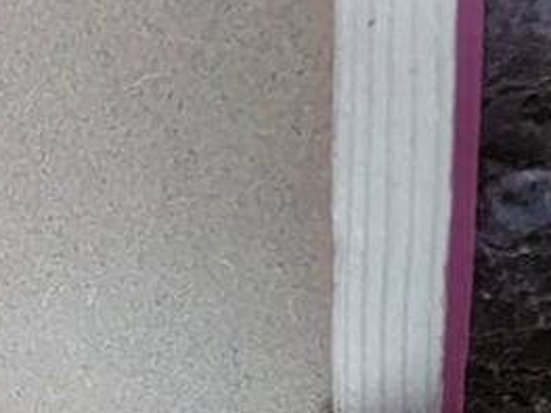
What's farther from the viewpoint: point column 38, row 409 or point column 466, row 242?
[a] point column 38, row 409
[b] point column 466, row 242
[a]
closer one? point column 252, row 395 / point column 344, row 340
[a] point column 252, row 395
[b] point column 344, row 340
[b]
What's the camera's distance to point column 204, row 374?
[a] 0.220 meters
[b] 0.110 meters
[b]
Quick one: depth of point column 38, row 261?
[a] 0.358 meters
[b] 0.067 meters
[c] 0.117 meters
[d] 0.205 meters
[c]
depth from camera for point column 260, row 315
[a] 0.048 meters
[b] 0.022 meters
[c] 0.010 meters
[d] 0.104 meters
[d]
